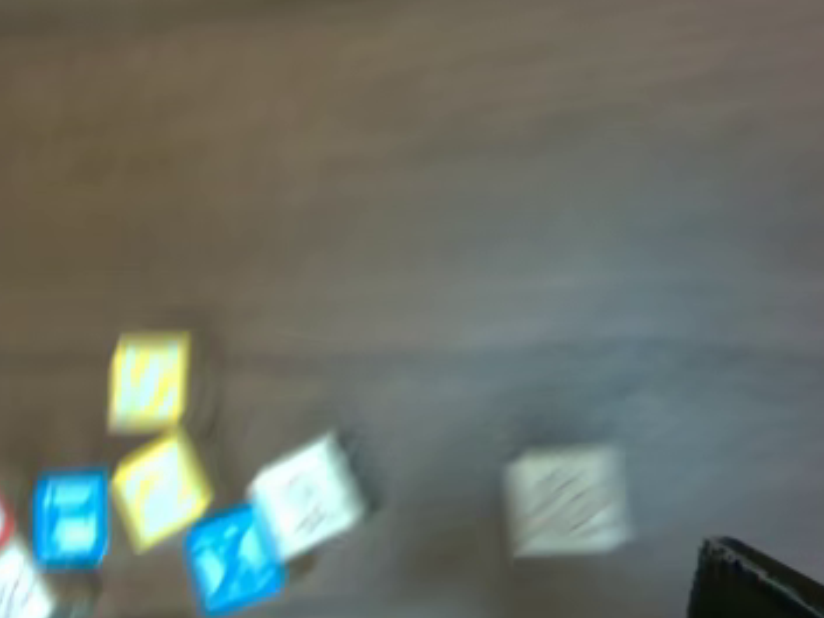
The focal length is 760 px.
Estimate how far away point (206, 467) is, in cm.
29.7
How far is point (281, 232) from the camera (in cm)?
31.4
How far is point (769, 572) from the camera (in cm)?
8.1
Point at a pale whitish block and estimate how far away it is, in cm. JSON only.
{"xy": [563, 481], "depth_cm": 24.7}
